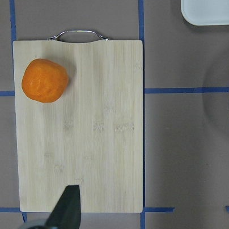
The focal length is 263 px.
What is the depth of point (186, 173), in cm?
52.1
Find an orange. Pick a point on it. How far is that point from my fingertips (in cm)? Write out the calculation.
Where the fingertips would meet: pixel (157, 191), depth ≈ 16.0 cm
Orange: pixel (45, 80), depth ≈ 42.4 cm
Ahead = object depth - fingertip depth = 42.4 - 16.0 = 26.4 cm
Right of the fingertips ≈ -16.1 cm
Down from the fingertips ≈ -8.4 cm
Straight-line distance = √(ahead² + right² + down²) = √(26.4² + (-16.1)² + (-8.4)²) = 32.0 cm
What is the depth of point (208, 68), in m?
0.500
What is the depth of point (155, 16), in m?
0.492
